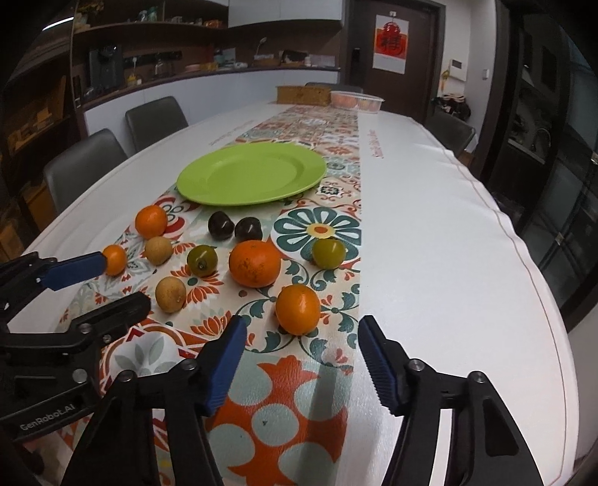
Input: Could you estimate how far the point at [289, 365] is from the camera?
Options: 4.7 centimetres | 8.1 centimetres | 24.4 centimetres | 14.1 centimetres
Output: 14.1 centimetres
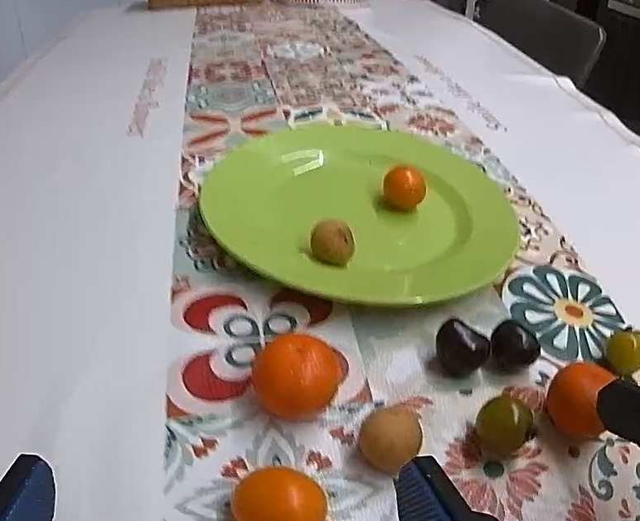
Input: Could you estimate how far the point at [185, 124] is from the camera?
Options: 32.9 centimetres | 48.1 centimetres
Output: 48.1 centimetres
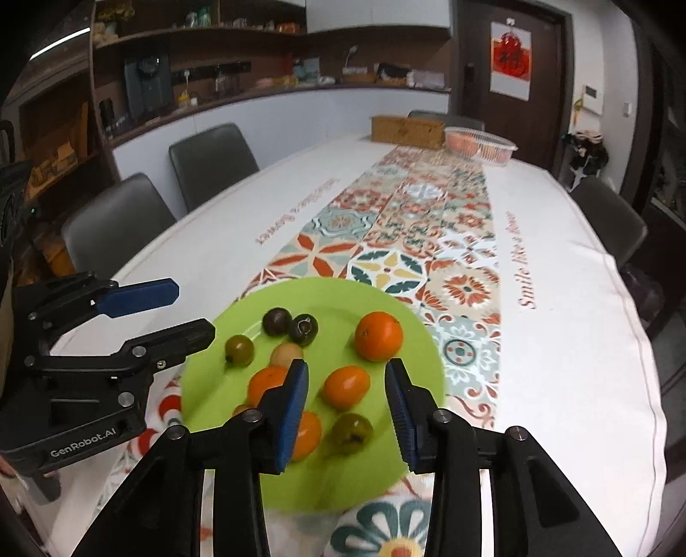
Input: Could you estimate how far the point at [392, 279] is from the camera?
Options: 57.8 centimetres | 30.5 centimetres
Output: 30.5 centimetres
